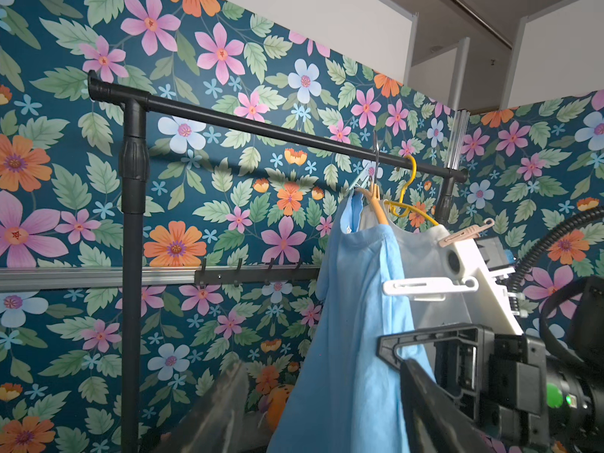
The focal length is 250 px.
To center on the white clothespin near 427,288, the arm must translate right.
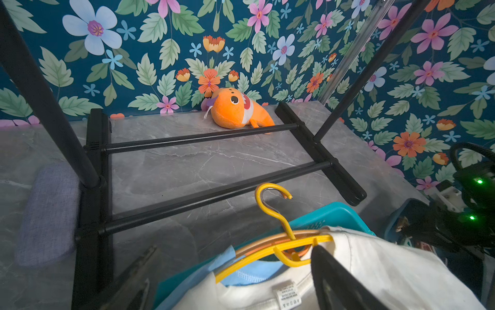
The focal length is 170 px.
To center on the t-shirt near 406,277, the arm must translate right.
